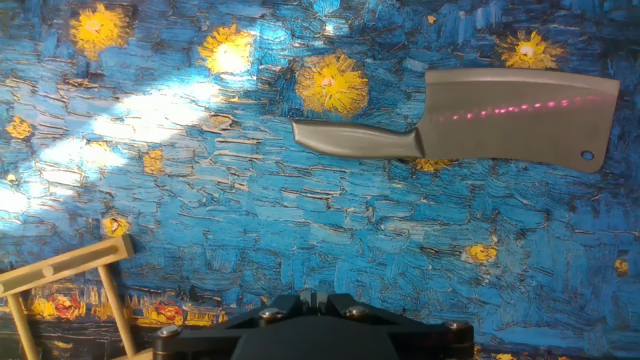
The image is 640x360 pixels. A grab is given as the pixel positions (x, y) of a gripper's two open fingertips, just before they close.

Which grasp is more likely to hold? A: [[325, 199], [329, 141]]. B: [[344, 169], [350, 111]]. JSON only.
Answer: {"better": "B", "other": "finger_hits_object"}

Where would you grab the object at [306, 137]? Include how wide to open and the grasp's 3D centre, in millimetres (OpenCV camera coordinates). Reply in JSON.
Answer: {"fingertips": [[355, 170], [359, 112]], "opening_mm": 54, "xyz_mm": [32, -32, 418]}

